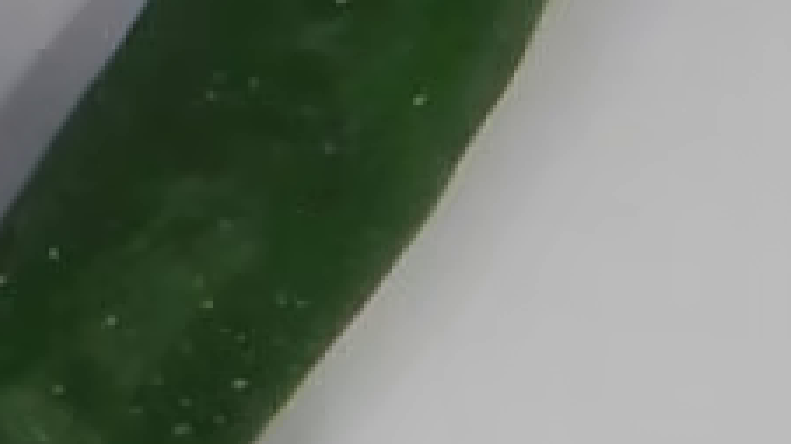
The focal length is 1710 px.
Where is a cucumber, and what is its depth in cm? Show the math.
Pixel: (295, 92)
Edges: (127, 39), (415, 232)
Span in pixels = sqrt((415 - 127)**2 + (232 - 39)**2) = 347 px
Real span ~ 4.0 cm
Depth = focal length * real span / span in pixels = 1710 * 4.0 / 347 = 19.7 cm
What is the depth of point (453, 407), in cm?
22.8
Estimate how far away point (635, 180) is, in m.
0.215
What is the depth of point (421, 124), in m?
0.188
